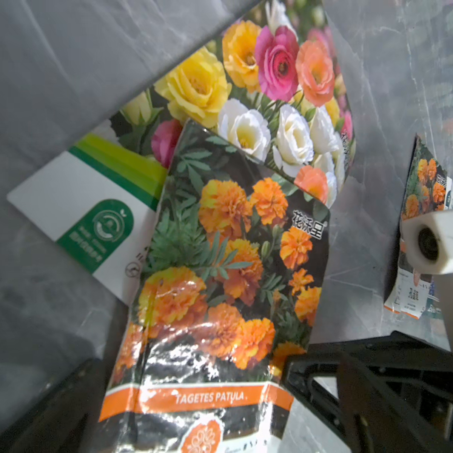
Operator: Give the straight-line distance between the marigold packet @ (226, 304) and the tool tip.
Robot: 3.2 centimeters
